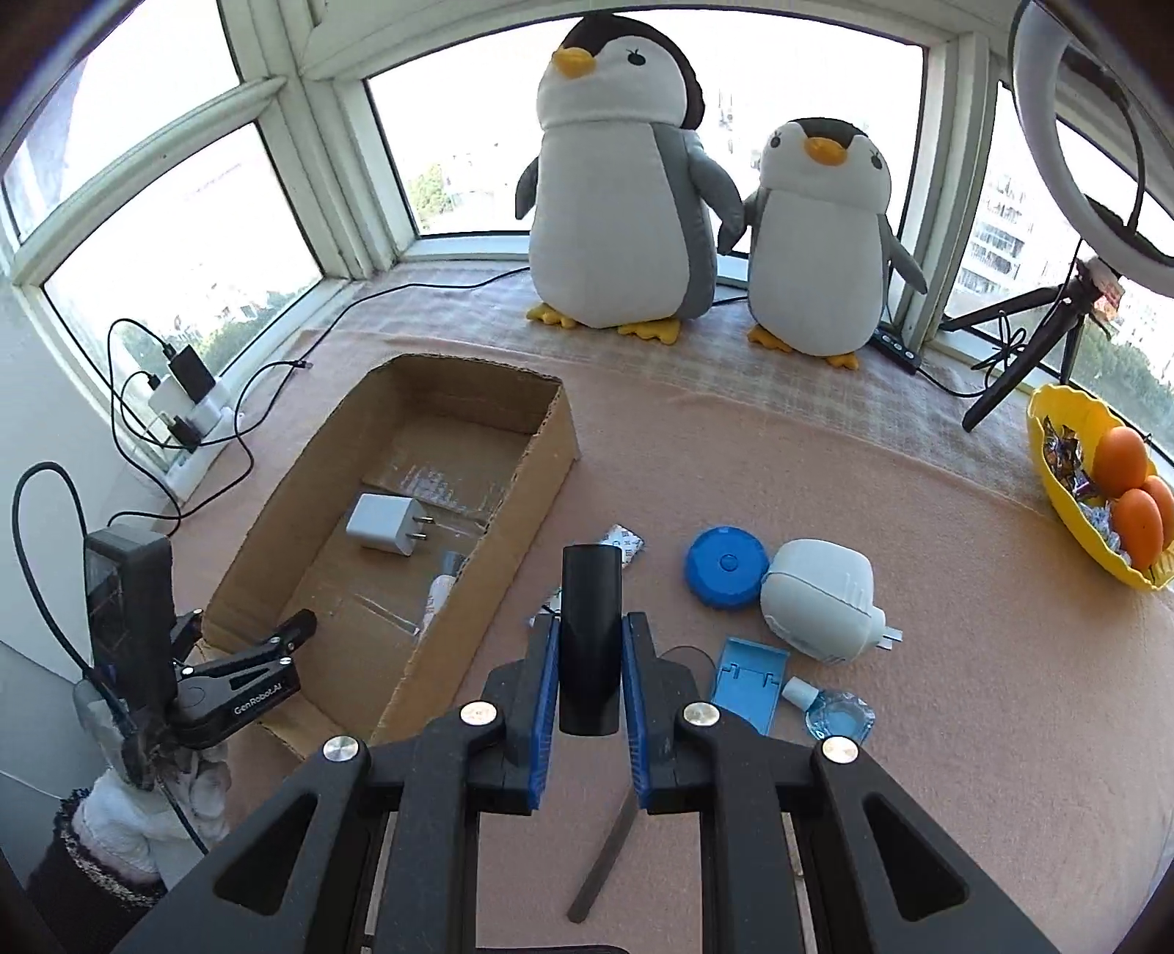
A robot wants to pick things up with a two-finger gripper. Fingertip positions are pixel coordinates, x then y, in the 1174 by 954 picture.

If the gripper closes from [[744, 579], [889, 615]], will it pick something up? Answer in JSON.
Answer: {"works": true}

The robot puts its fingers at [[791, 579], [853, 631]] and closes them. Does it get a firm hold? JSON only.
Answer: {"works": false, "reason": "too_narrow"}

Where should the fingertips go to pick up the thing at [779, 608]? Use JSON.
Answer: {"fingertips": [[747, 577], [886, 638]]}

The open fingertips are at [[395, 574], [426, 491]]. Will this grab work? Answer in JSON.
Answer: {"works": true}

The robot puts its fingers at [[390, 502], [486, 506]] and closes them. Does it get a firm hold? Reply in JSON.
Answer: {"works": false, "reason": "finger_hits_object"}

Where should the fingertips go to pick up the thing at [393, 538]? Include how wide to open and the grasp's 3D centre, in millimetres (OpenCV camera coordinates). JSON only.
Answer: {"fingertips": [[381, 565], [409, 495]], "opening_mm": 55, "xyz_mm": [-133, 13, 292]}

